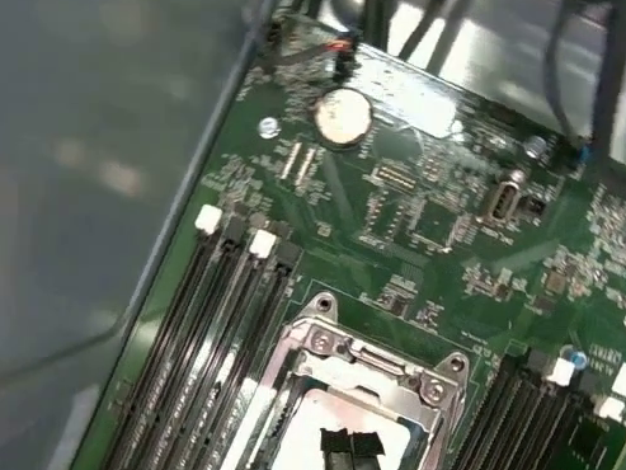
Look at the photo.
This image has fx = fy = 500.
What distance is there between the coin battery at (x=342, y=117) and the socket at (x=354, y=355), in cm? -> approximately 8.8 cm
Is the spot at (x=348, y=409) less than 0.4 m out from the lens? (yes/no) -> yes
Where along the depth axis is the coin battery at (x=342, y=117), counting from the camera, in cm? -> approximately 18.7 cm
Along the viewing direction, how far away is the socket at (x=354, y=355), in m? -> approximately 0.187 m
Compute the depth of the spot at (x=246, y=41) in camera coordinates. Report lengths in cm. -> approximately 18.7 cm
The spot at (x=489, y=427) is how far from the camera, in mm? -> approximately 187 mm
